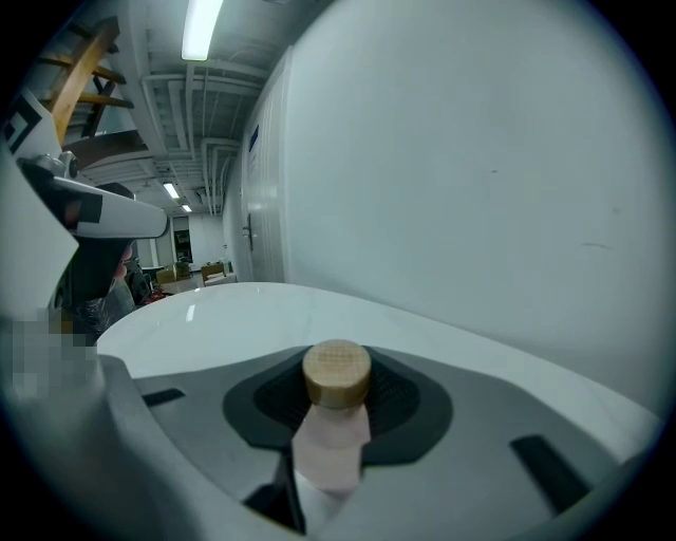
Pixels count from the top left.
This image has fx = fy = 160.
Query: Which is further off, point (288, 234) or point (333, 262)?
Result: Point (288, 234) is more distant.
Query: Tell me how far into the scene point (396, 192) sits, measured from the camera.
Result: Depth: 26.7 cm.
Query: distance from camera to point (409, 198)?
Result: About 25.2 cm from the camera.
Query: How far is point (409, 198) located from point (245, 148)?
Result: They're about 142.1 cm apart.
Query: Estimate the distance between the camera and point (307, 184).
Result: Depth: 47.7 cm.
